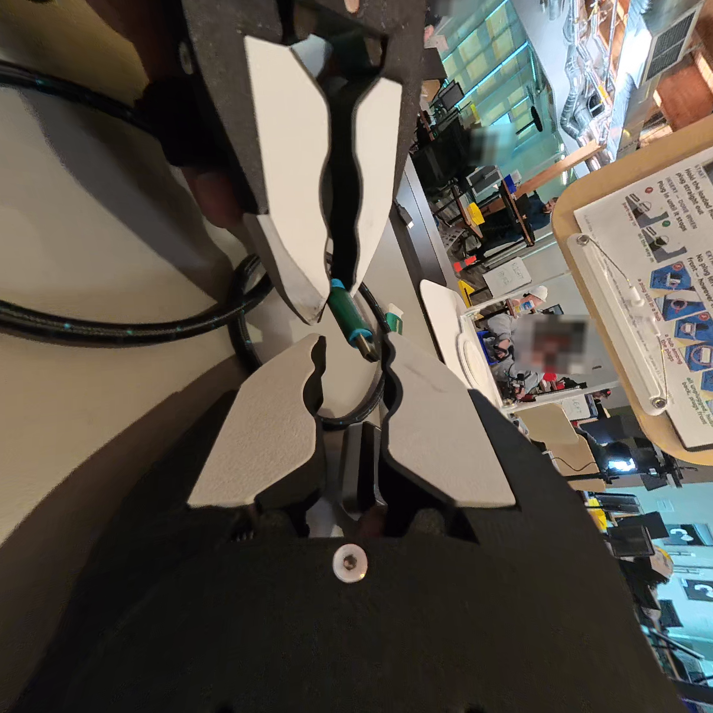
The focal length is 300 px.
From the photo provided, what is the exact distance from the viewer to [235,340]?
14.0 centimetres

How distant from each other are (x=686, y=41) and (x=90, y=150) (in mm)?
4919

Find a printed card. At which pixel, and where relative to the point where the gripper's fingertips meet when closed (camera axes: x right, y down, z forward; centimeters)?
(636,270), offset (30.8, -8.6, 18.3)

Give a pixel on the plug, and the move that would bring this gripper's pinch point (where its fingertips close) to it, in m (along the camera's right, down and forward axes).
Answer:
(343, 316), offset (-0.004, -0.009, -0.018)

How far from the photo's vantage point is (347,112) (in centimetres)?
10.5

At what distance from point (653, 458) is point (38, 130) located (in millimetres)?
1727

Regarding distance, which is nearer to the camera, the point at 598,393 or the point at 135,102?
the point at 135,102

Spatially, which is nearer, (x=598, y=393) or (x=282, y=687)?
(x=282, y=687)

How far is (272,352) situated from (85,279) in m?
0.077

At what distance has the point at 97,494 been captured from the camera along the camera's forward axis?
8.8 centimetres

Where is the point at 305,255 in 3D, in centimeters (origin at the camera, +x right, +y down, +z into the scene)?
(-1.9, -3.8, 11.2)

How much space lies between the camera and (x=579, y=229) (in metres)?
0.351

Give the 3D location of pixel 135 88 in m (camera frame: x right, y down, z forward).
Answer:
(-0.107, -0.130, 0.145)

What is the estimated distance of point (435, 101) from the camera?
15.426 ft

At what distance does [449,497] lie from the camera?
0.209ft

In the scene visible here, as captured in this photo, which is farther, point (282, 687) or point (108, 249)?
point (108, 249)

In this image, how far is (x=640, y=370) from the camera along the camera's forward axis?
309mm

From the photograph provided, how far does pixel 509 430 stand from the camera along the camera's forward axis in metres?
0.079

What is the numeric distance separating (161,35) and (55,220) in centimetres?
6.8
